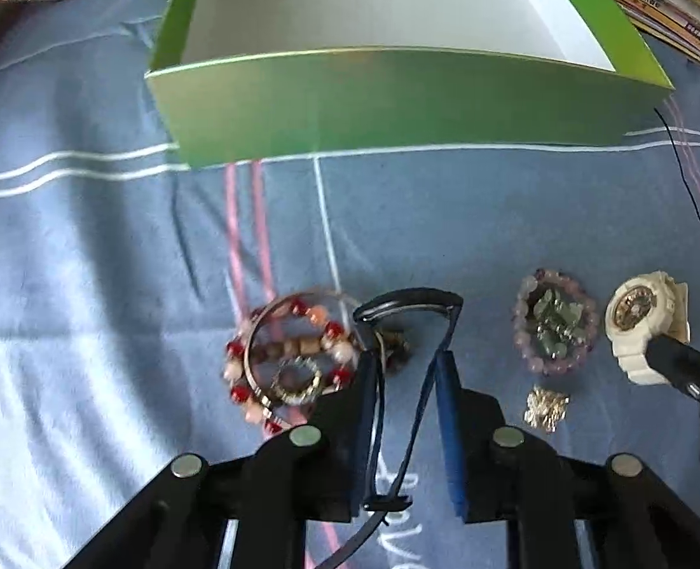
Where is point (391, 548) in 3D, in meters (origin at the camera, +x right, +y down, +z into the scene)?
(0.014, 0.121, 0.149)

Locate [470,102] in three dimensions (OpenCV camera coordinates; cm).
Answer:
(5.5, -8.7, 16.5)

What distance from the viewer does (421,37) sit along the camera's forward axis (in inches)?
8.80

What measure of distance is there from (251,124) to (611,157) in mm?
234

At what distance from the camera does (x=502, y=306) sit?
0.183 meters

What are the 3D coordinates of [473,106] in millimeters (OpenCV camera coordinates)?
(58, -87, 169)

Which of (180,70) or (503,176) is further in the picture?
(503,176)

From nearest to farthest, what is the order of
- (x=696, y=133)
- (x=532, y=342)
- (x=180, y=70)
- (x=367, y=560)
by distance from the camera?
(x=180, y=70), (x=367, y=560), (x=532, y=342), (x=696, y=133)

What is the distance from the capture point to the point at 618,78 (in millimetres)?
144

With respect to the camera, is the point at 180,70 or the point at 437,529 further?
the point at 437,529

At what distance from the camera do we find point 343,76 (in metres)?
0.139

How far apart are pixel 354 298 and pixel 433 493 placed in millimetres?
98

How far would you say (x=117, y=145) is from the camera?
18.7 centimetres

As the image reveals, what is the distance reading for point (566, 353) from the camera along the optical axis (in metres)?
0.175

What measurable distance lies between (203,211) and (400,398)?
0.130 m

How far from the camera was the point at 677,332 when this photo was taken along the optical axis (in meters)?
0.156

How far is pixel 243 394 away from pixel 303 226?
8.2 cm

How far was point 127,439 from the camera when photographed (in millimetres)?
152

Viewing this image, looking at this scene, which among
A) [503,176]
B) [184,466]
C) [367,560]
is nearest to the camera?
[184,466]

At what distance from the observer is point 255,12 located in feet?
0.710

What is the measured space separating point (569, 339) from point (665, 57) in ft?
1.124

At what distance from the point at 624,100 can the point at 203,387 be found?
26.5 cm

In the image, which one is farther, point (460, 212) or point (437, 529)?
point (460, 212)
